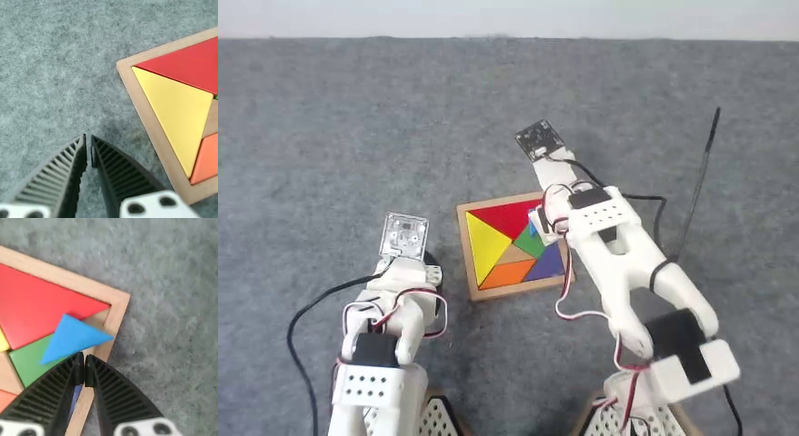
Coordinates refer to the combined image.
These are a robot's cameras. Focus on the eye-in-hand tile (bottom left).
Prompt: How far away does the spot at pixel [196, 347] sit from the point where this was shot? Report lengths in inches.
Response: The camera is 6.2 inches from the spot at pixel [196, 347].

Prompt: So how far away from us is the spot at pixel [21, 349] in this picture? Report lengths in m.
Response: About 0.131 metres.

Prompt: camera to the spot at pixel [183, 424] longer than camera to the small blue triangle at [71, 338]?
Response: Yep

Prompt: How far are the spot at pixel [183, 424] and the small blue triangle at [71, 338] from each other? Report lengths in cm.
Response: Looks like 10.8 centimetres.

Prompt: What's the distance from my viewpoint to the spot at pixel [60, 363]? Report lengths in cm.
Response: About 11.1 centimetres from the camera.

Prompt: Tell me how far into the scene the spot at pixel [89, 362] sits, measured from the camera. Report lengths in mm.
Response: 117 millimetres or so.

